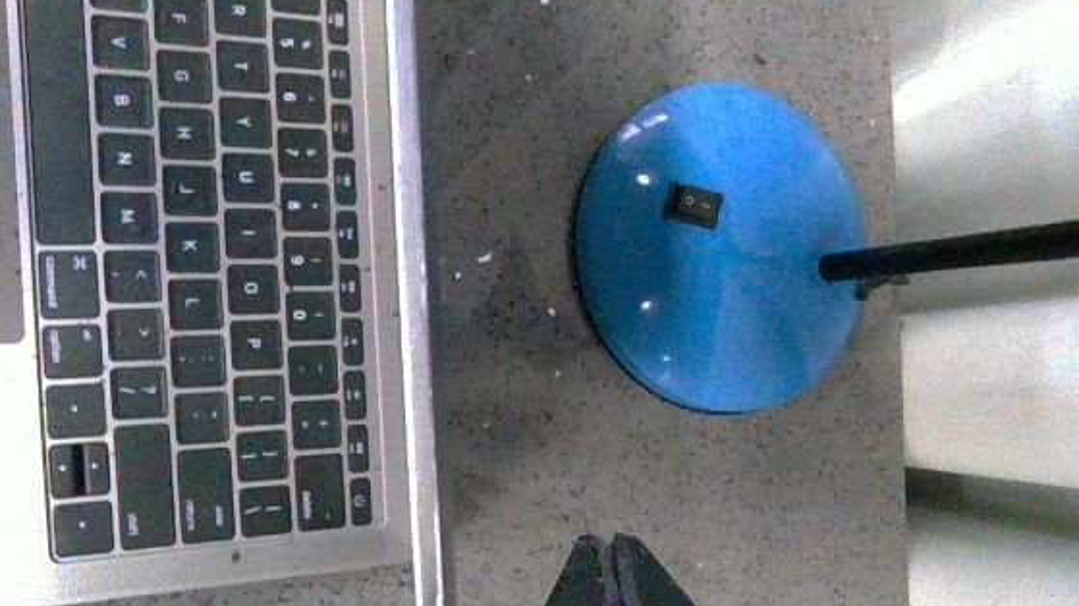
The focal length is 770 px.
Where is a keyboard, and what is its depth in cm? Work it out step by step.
Position in the image: (199, 205)
Endpoints: (34, 239), (363, 222)
Apparent size = √((363 − 34)² + (239 − 222)²) = 329 px
Actual size ≈ 10.4 cm
Depth = focal length × actual size / apparent size = 770 × 10.4 / 329 = 24.3 cm
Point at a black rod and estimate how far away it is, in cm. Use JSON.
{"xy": [989, 253], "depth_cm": 24.5}
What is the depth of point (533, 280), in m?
0.30
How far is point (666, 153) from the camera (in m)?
0.30
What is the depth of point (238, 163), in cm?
26.0
